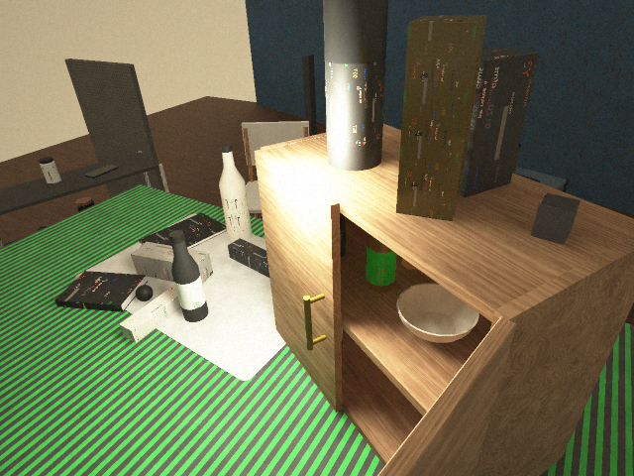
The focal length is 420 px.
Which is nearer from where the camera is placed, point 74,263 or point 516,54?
point 516,54

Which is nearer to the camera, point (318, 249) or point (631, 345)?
point (318, 249)

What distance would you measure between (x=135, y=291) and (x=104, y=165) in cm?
135.4

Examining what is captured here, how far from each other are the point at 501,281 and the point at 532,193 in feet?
0.701

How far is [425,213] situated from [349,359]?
46.1 centimetres

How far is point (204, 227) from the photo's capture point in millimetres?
1378

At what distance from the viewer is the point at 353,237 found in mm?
883

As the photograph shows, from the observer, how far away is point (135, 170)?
6.927 ft

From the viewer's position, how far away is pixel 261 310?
1036mm

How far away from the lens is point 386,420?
2.464ft

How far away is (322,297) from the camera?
2.174 ft

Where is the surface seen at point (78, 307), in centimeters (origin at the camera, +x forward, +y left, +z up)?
(107.0, 60.5, -17.7)

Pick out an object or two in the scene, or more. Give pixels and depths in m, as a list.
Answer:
- book (101, 291): 1.093 m
- box (250, 256): 1.163 m
- block (555, 218): 0.449 m

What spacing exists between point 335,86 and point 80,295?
876 millimetres

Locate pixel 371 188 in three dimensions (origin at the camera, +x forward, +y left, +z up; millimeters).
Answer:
(595, -78, 69)

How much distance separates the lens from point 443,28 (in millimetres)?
409

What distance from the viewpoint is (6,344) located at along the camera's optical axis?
975 mm

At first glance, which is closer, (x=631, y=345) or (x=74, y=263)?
(x=631, y=345)
